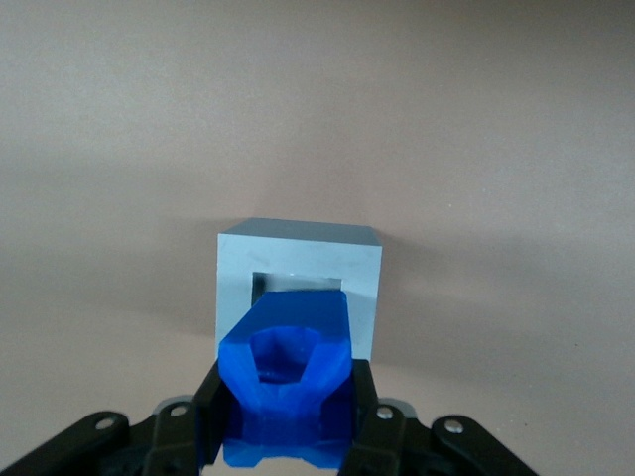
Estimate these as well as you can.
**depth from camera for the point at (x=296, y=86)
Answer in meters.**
Approximately 0.272 m.

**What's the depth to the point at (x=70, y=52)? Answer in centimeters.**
The camera is 27.2 cm from the point at (x=70, y=52).

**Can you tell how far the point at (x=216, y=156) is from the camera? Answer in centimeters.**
The camera is 28.1 cm from the point at (x=216, y=156).

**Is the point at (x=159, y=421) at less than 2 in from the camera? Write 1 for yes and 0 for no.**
0

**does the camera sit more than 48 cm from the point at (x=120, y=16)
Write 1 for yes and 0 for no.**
0

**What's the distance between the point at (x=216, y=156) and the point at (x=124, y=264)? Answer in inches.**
Roughly 4.4 in in a straight line.

